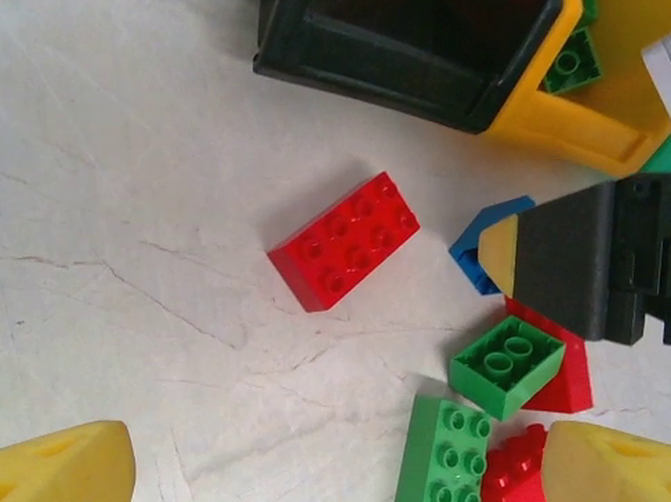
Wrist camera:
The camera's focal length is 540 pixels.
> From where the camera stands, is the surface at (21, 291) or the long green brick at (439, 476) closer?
the surface at (21, 291)
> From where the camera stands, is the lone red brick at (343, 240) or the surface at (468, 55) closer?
the lone red brick at (343, 240)
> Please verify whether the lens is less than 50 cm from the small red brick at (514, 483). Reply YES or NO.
YES
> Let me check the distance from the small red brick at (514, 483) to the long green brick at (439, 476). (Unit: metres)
approx. 0.036 m
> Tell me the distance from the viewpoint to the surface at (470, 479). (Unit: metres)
approx. 0.241 m
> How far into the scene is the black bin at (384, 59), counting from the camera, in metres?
approx. 0.226 m
